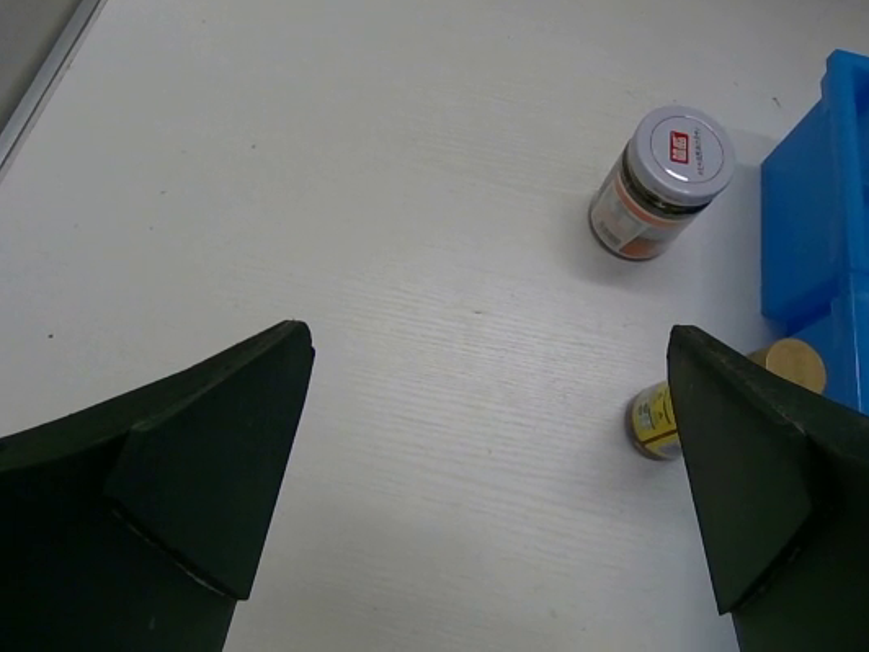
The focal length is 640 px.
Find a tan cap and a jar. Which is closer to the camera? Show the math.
Tan cap: pixel (791, 358), depth: about 26.5 cm
Jar: pixel (675, 165), depth: about 36.1 cm
Comparison: 26.5 < 36.1
Closer to the camera: tan cap
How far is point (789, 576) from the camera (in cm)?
8.3
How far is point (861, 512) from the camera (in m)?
0.07
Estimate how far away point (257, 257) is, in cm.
40.0
